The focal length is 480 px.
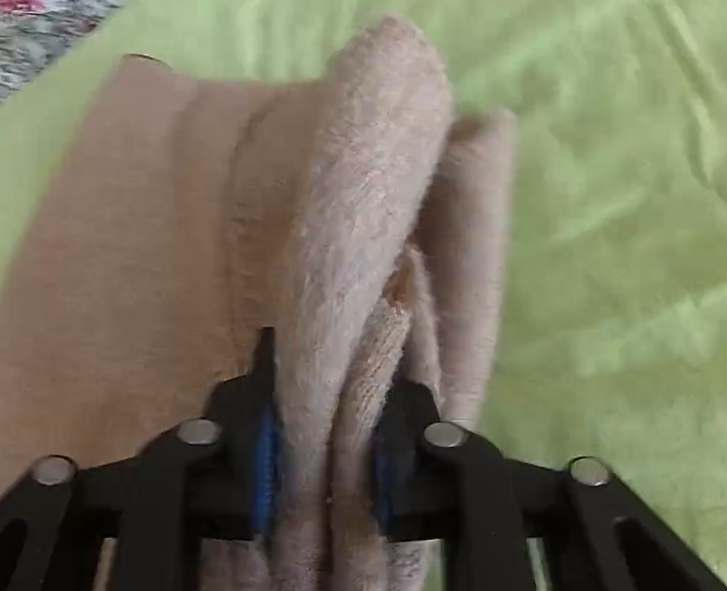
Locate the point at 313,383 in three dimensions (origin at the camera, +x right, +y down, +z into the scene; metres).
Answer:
(-0.009, 0.017, 0.091)

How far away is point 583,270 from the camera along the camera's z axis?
12.7cm

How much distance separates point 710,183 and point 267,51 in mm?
228

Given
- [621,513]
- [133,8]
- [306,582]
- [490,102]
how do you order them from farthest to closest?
[133,8] > [490,102] > [306,582] > [621,513]

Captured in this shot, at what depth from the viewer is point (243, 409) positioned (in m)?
0.089

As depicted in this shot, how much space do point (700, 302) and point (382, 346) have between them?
8.6 centimetres

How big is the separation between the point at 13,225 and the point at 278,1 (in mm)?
290

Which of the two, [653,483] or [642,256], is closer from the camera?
[653,483]

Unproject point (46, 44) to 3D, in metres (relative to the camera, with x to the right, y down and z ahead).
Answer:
(-0.352, -0.269, 0.395)

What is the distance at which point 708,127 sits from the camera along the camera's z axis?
114 mm

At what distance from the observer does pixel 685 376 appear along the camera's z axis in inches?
3.98

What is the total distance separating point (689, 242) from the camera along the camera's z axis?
0.111 meters

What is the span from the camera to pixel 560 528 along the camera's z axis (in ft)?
0.236

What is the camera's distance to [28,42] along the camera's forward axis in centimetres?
38.6

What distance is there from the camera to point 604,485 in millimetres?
71

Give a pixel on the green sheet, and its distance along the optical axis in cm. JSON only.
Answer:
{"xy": [676, 95], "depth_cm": 12.2}

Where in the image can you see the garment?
(137,236)

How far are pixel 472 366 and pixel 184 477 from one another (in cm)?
8.2

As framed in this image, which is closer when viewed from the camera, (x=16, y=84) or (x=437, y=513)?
(x=437, y=513)
